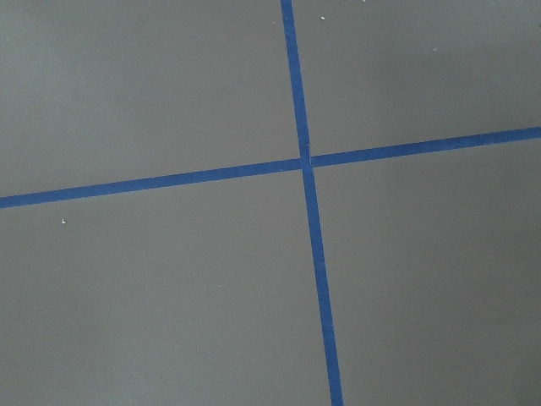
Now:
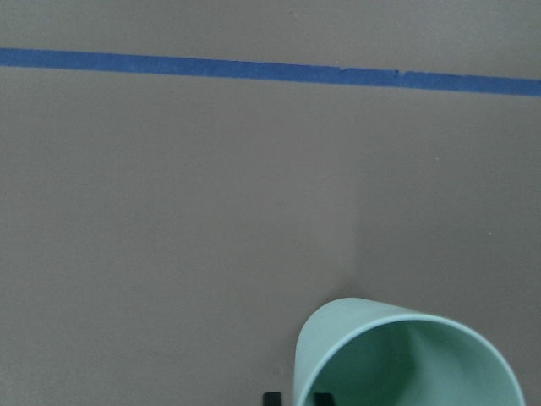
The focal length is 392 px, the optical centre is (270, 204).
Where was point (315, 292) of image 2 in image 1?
out of view
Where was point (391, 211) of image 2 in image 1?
out of view
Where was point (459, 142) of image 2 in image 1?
out of view
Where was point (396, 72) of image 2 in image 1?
out of view
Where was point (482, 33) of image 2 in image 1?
out of view
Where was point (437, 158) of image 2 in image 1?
out of view
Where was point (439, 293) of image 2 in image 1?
out of view
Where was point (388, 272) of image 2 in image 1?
out of view
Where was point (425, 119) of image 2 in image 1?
out of view
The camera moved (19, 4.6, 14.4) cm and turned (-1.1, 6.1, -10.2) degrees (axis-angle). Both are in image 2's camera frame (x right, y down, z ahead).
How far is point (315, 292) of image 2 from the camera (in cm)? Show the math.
Match in image 1: out of view, so can't triangulate
Depth by eye ≈ 21.0 cm
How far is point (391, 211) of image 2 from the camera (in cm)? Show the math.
Match in image 1: out of view, so can't triangulate
Depth by eye ≈ 21.4 cm
